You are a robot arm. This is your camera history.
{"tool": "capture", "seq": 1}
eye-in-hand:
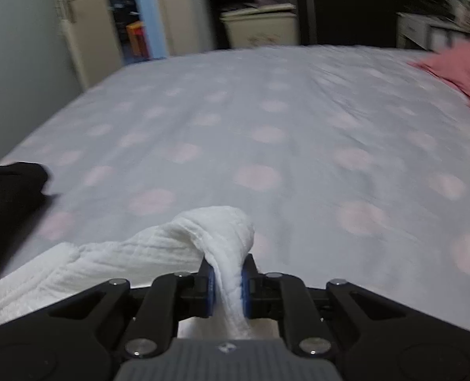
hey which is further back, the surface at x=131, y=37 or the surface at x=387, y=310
the surface at x=131, y=37
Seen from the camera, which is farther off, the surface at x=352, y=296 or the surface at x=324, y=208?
the surface at x=324, y=208
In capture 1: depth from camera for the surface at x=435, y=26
107.4 cm
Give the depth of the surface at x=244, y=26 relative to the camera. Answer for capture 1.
208.5 cm
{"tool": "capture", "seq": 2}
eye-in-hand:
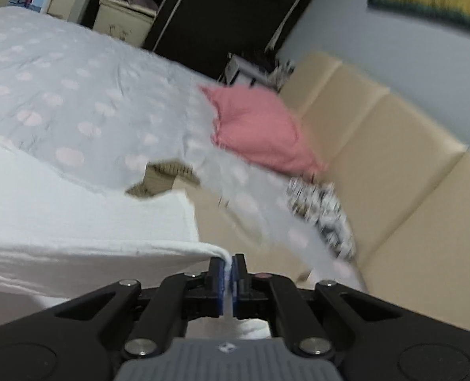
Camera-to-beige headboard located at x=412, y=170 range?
81.9 cm
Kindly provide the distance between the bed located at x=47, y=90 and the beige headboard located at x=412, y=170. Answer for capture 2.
116.6 cm
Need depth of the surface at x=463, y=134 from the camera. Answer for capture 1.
50.9 cm
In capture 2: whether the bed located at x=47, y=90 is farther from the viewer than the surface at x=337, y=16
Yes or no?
no
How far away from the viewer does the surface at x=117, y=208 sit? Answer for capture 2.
58.2 cm
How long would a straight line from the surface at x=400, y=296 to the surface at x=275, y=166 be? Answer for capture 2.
65.3 cm
